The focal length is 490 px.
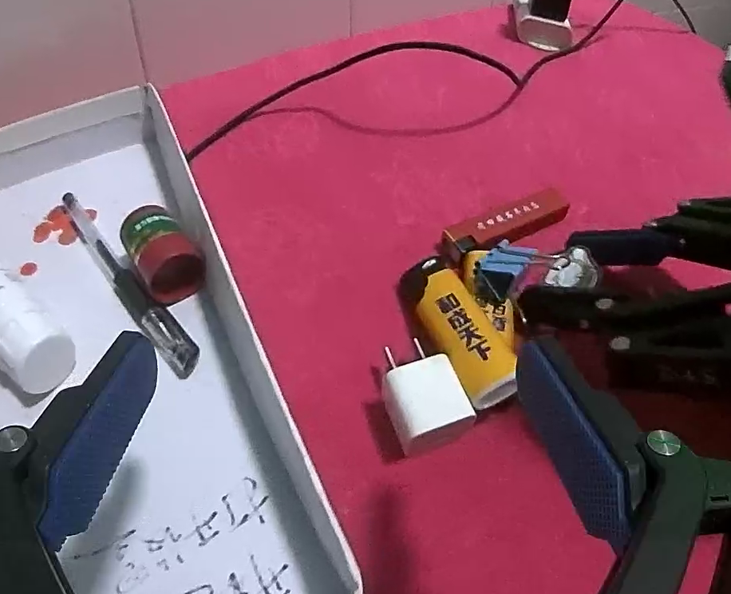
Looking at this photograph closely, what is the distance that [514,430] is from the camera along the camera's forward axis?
0.633 ft

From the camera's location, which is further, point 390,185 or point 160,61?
point 160,61

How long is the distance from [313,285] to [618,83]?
1.143 feet

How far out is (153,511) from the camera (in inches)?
6.22

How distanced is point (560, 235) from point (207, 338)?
19.3cm

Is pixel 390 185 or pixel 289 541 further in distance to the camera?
pixel 390 185

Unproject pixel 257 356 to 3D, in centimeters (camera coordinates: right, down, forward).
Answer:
(-3.6, 2.1, 16.3)

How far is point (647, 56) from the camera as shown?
428 mm

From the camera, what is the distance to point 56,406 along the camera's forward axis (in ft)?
0.267

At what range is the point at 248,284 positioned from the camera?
9.21 inches

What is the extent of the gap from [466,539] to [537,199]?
180mm

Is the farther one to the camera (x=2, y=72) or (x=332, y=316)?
(x=2, y=72)

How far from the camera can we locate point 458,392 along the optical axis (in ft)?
0.584

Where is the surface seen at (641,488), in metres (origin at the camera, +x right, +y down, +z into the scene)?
(0.047, 0.035, 0.072)

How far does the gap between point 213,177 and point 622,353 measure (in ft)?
0.787

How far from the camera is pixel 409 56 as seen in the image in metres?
0.387

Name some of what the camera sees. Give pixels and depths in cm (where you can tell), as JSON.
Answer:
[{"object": "pen", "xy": [128, 283], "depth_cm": 21.1}, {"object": "red-lidded jar", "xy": [163, 251], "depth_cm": 19.9}, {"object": "black cable", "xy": [382, 49]}, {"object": "white bottle", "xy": [16, 330], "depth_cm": 16.0}, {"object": "white charger plug", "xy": [427, 402], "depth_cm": 17.5}, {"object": "charging dock", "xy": [551, 11], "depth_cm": 39.0}]

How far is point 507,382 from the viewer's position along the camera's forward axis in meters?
0.179
